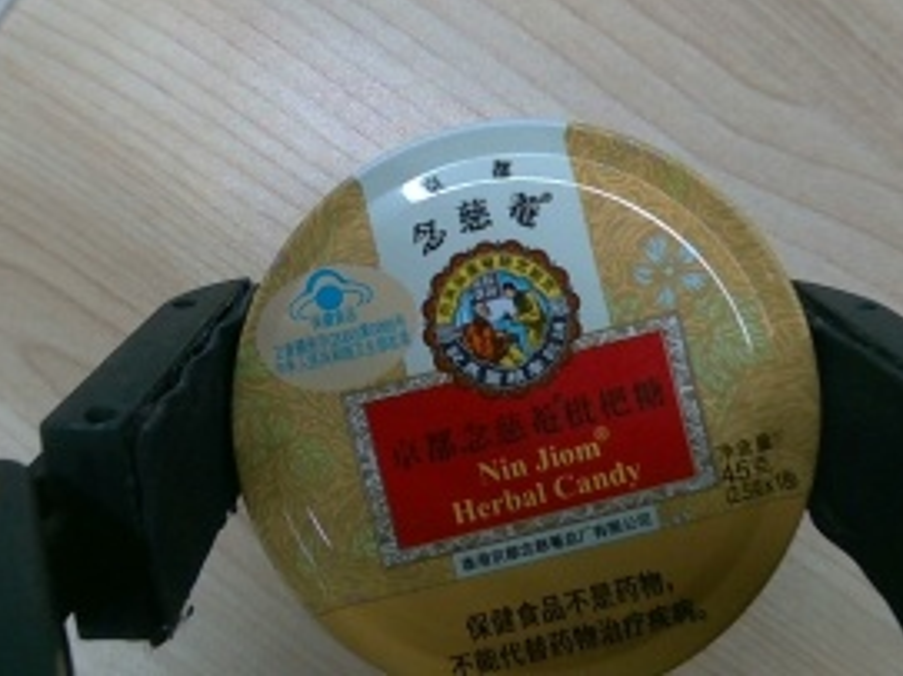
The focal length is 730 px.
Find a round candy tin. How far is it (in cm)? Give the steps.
Pixel: (528, 414)
Opposite edges: (234, 397), (814, 397)
Size in the image = 814 - 234 = 580 px
Actual size ≈ 6.6 cm
Depth = focal length × actual size / size in the image = 730 × 6.6 / 580 = 8.3 cm
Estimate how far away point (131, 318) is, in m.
0.142
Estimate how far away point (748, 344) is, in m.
0.081
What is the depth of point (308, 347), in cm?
8.0
